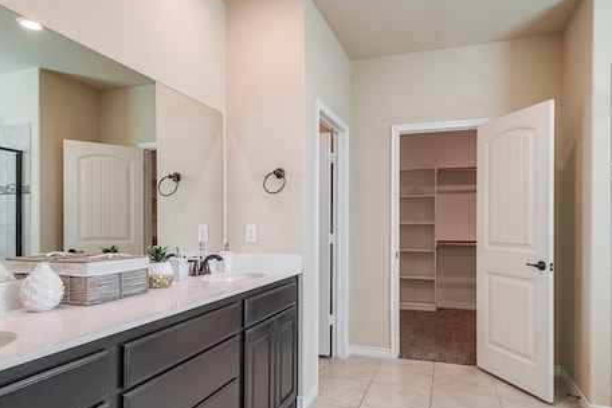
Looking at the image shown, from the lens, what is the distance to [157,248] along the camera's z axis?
2.16 metres

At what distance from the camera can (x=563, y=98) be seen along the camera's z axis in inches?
118

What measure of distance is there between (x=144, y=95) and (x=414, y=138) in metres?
4.22

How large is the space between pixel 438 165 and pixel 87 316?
4974mm

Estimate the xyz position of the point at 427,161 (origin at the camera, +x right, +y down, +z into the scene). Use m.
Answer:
(1.77, -0.60, 5.49)

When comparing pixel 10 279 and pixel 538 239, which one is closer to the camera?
pixel 10 279

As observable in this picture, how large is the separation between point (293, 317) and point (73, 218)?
4.28ft

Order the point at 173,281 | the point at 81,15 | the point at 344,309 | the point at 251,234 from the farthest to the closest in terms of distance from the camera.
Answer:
the point at 344,309, the point at 251,234, the point at 173,281, the point at 81,15

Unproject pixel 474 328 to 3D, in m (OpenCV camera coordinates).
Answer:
(1.98, 1.46, 4.26)

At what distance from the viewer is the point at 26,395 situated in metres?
0.96

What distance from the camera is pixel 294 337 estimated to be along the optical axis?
2415 millimetres

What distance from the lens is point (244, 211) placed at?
8.76 feet

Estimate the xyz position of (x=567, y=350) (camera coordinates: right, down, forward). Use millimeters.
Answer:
(2057, 1157, 2786)

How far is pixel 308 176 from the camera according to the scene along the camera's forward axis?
258 cm

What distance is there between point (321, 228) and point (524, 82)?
2109mm

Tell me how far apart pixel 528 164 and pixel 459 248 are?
293cm

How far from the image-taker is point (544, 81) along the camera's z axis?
10.2 ft

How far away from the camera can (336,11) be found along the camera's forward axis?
290 centimetres

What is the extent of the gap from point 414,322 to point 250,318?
10.6 ft

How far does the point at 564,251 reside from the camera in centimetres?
287

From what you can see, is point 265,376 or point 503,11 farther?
point 503,11

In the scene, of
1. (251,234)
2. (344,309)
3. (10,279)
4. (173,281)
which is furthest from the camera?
(344,309)
